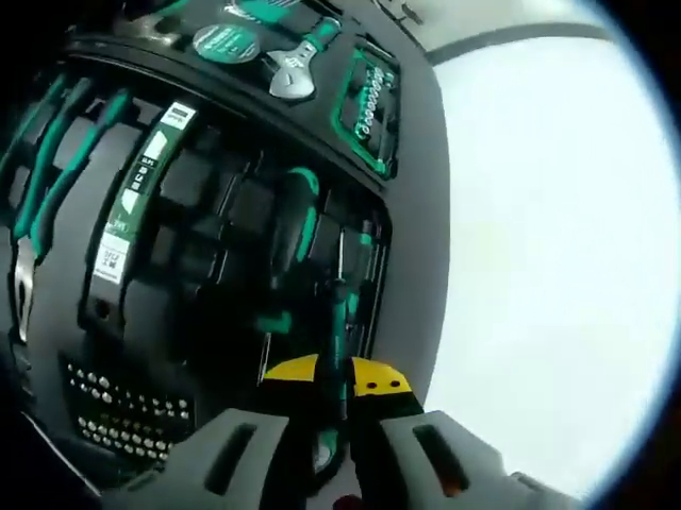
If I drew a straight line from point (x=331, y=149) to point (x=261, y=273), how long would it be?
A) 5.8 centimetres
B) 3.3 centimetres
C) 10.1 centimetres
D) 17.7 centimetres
C) 10.1 centimetres
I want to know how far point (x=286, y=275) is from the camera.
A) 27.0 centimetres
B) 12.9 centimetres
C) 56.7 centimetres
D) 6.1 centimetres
B) 12.9 centimetres
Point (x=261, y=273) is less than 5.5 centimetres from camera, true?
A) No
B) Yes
A) No
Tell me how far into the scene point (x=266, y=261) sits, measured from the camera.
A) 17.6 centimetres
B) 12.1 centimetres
B) 12.1 centimetres
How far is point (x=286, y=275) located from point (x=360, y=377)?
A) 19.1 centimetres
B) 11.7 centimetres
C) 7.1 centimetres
C) 7.1 centimetres
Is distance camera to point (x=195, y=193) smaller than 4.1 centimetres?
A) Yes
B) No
B) No
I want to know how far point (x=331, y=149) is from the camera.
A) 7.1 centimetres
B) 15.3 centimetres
B) 15.3 centimetres
